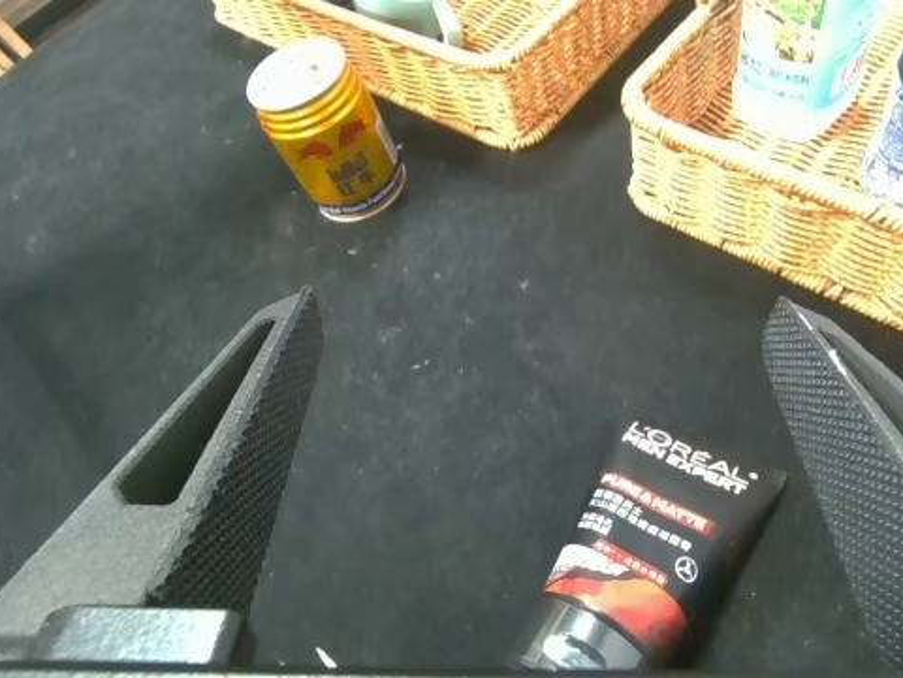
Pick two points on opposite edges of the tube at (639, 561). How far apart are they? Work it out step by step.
Physical span ≈ 5.5 cm
Edge pixels: (578, 531), (711, 598)
Span in the image = √((711 − 578)² + (598 − 531)²) = 149 px
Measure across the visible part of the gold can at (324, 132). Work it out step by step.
Physical span ≈ 6.2 cm
Edge pixels: (283, 156), (374, 104)
Span in the image = √((374 − 283)² + (156 − 104)²) = 105 px
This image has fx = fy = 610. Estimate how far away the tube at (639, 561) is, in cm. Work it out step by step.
Depth = focal length × physical span ÷ span in the image = 610 × 5.5 ÷ 149 = 22.5 cm
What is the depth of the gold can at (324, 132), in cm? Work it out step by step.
Depth = focal length × physical span ÷ span in the image = 610 × 6.2 ÷ 105 = 36.0 cm
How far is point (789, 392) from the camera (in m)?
0.114
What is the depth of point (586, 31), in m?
0.379
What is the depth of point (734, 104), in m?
0.357
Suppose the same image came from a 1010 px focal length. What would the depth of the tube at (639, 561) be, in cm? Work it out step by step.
Depth = focal length × physical span ÷ span in the image = 1010 × 5.5 ÷ 149 = 37.3 cm
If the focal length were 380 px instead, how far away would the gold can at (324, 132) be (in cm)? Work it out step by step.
Depth = focal length × physical span ÷ span in the image = 380 × 6.2 ÷ 105 = 22.4 cm
